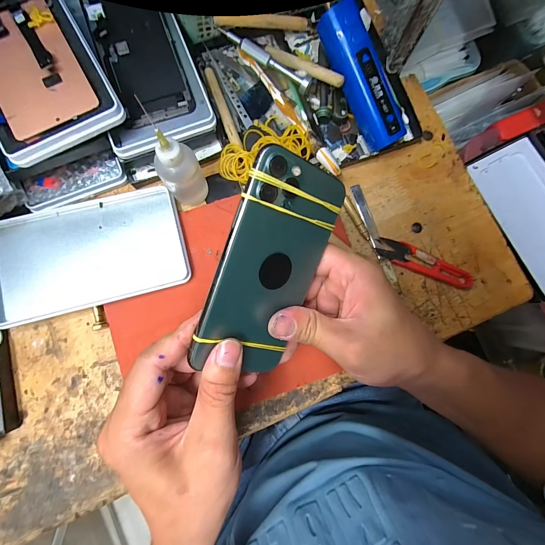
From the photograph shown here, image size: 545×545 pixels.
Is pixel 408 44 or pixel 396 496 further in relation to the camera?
pixel 408 44

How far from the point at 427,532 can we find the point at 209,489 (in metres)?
0.17

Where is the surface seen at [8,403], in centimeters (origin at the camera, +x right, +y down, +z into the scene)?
(-24.2, 12.0, 27.0)

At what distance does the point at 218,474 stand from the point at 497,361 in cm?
52.0

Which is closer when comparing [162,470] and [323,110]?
[162,470]

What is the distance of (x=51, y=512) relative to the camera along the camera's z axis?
0.877ft

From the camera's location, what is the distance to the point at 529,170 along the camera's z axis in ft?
1.12

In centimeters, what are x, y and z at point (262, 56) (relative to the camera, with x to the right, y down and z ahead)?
(-1.0, -21.8, 29.9)

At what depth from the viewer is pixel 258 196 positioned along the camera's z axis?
0.543 ft

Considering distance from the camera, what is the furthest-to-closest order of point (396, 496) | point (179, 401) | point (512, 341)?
point (512, 341) → point (396, 496) → point (179, 401)

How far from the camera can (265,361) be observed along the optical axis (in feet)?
0.70

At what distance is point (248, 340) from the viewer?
197mm

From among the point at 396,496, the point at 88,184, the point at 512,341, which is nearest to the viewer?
the point at 396,496

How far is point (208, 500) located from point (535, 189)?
44.2 centimetres

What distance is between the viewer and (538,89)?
0.42 m

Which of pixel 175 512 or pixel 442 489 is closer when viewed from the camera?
pixel 175 512

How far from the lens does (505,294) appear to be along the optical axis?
0.31m

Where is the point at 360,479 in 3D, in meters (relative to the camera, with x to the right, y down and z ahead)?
(0.086, 0.201, 0.287)

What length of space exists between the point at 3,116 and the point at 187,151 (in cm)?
14.5

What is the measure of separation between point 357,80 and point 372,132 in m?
0.05

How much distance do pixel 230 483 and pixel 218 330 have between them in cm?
8.7

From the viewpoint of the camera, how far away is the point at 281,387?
0.954 feet

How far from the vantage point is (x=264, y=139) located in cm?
30.5
